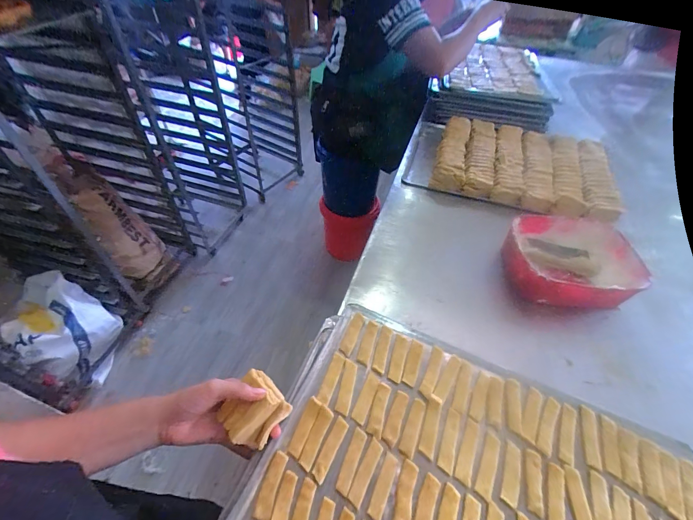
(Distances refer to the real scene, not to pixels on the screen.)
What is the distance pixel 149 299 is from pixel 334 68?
1.24 m

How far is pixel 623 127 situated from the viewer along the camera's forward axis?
1005 millimetres

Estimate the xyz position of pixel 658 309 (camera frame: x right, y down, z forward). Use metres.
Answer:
(0.529, 0.084, 0.546)

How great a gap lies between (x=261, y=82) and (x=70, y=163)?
1.07 m

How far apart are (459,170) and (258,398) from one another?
637 millimetres

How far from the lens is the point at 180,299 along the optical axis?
1.52 m

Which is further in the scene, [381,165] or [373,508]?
[381,165]

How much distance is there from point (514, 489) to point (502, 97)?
978mm

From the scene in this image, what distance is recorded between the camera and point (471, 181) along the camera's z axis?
731 mm

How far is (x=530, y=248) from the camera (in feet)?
1.98

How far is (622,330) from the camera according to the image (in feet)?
1.70

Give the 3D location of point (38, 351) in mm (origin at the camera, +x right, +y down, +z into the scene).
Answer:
(-955, 285, 1004)

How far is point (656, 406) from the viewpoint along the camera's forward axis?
1.466 ft

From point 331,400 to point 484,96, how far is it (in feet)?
3.17

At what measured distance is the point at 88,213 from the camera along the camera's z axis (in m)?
1.21

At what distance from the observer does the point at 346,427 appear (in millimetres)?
373

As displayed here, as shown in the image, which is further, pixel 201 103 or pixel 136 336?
pixel 201 103

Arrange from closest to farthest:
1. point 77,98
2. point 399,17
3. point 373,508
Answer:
point 373,508, point 399,17, point 77,98

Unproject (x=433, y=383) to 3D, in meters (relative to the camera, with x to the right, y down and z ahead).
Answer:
(0.112, 0.158, 0.412)

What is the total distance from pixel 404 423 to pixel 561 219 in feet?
1.60

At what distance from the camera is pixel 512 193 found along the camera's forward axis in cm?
71.2

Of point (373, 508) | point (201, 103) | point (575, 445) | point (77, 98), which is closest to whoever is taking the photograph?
point (373, 508)
